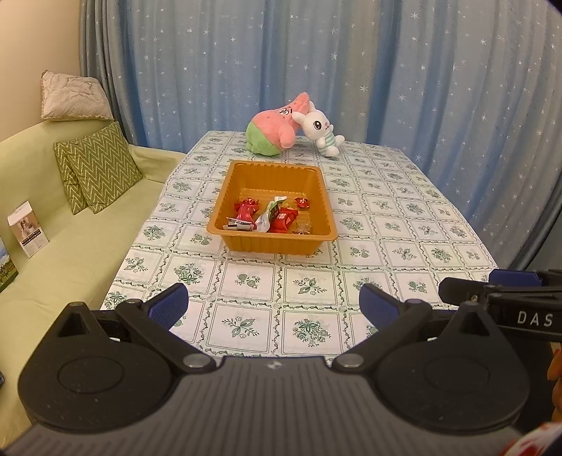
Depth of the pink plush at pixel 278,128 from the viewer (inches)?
29.2 inches
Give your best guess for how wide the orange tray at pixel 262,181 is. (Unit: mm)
216 millimetres
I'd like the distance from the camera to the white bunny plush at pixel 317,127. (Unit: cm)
77.6 centimetres
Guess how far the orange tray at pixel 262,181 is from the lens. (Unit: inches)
25.1 inches
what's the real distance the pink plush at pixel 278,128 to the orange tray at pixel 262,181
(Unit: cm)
20.8 centimetres
